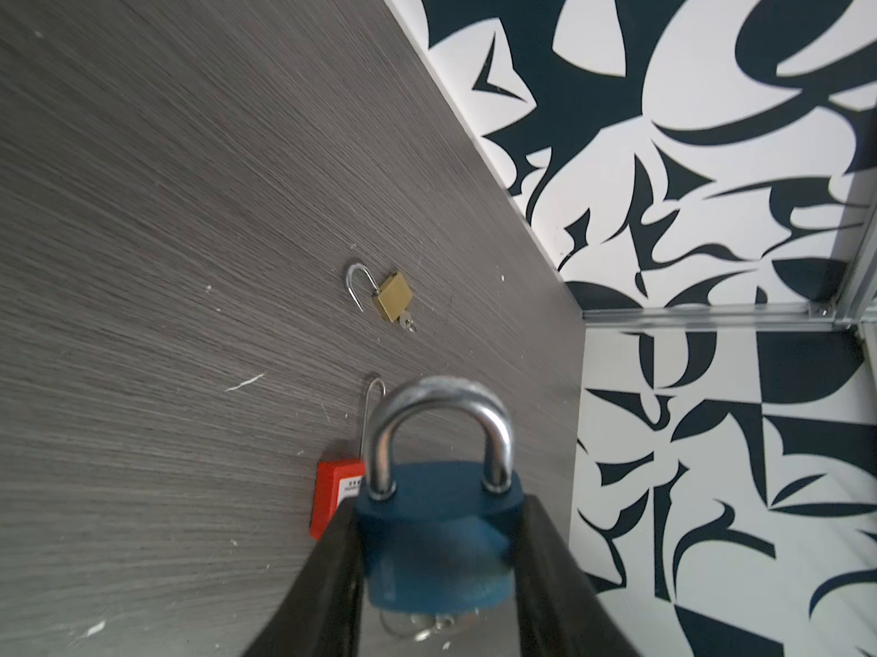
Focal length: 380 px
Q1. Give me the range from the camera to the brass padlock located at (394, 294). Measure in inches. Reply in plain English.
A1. The brass padlock located at (394, 294) has a depth from the camera of 12.9 in.

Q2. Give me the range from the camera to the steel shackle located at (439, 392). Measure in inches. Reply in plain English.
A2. The steel shackle located at (439, 392) has a depth from the camera of 3.1 in.

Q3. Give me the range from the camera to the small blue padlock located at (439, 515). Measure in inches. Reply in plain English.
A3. The small blue padlock located at (439, 515) has a depth from the camera of 3.2 in.

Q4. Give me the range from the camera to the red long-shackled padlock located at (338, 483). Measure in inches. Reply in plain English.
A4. The red long-shackled padlock located at (338, 483) has a depth from the camera of 10.1 in.

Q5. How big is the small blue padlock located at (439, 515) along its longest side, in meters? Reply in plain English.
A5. The longest side of the small blue padlock located at (439, 515) is approximately 0.057 m.

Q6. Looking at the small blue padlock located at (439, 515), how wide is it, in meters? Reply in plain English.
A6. To grasp the small blue padlock located at (439, 515), the gripper must open about 0.036 m.

